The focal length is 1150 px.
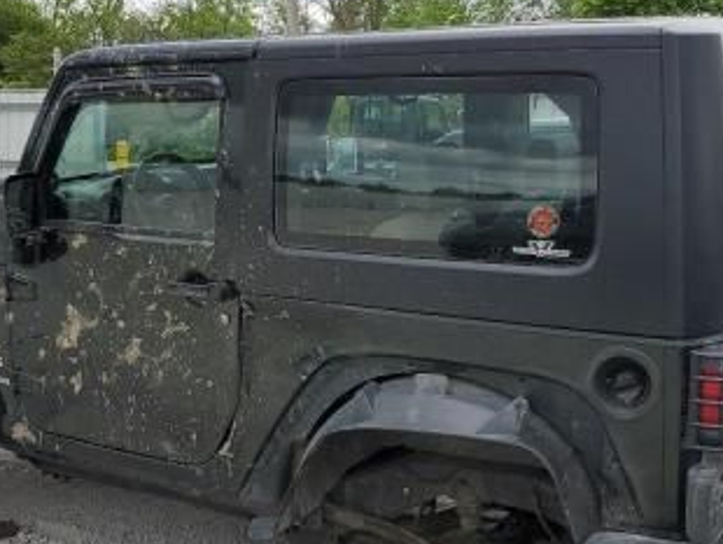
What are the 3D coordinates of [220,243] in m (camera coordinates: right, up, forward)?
(-0.43, 0.09, 3.53)

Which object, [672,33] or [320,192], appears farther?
[320,192]

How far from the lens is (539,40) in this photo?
299cm

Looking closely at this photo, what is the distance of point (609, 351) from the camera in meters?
2.88

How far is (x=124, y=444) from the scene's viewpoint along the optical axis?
3.82m

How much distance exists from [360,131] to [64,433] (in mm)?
1580

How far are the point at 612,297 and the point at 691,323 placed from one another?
0.20m

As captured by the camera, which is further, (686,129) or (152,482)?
(152,482)

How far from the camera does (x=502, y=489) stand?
126 inches

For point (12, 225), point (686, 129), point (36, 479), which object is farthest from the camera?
point (36, 479)

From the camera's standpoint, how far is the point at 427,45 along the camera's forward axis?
10.3ft

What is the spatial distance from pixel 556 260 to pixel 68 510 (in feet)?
9.11

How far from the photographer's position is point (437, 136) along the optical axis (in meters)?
3.14

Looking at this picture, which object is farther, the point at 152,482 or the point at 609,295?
the point at 152,482

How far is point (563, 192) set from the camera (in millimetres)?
2969

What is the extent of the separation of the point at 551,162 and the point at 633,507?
90 centimetres

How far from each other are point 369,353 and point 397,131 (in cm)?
63

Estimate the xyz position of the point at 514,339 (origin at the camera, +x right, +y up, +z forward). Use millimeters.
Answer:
(399, -178, 3014)

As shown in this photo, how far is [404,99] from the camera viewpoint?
3178 millimetres

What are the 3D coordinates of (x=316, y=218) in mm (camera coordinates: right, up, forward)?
(-134, 156, 3381)

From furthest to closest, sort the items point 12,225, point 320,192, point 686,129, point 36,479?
point 36,479 → point 12,225 → point 320,192 → point 686,129

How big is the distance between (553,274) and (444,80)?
23.9 inches

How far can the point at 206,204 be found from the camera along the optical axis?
11.8 ft
